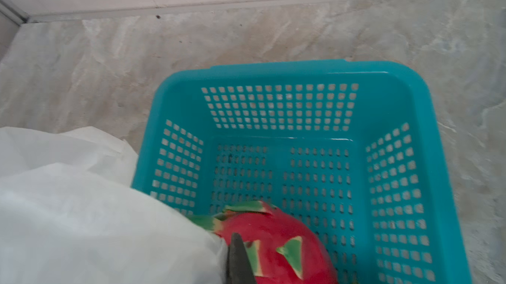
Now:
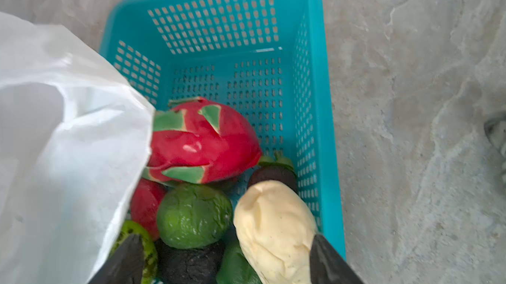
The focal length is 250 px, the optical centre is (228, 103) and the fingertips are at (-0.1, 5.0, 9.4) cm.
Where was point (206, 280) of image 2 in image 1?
out of view
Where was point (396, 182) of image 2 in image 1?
out of view
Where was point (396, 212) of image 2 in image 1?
out of view
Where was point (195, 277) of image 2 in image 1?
out of view
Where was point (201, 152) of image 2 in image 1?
out of view
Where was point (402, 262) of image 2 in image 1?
out of view
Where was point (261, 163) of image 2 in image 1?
out of view
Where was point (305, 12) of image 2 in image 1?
[410, 123]
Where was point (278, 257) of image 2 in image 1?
out of view
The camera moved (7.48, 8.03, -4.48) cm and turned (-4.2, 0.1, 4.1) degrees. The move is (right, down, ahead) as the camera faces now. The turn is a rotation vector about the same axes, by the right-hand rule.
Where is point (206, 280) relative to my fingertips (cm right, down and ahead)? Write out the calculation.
Match in image 1: out of view, so can't triangulate
Depth ≈ 24.6 cm
Right of the camera ≈ -2.1 cm
Down from the camera ≈ 16.3 cm
From the fingertips = (right, down, depth) − fingertips = (-2.1, 16.3, 24.6) − (-0.1, 5.0, 9.4) = (-2.0, 11.3, 15.2) cm
Between the fingers? no
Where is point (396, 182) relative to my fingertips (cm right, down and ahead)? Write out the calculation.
Match in image 1: out of view, so can't triangulate
Depth ≈ 26.8 cm
Right of the camera ≈ 18.1 cm
Down from the camera ≈ 7.9 cm
From the fingertips = (right, down, depth) − fingertips = (18.1, 7.9, 26.8) − (-0.1, 5.0, 9.4) = (18.2, 2.9, 17.4) cm
Between the fingers? no
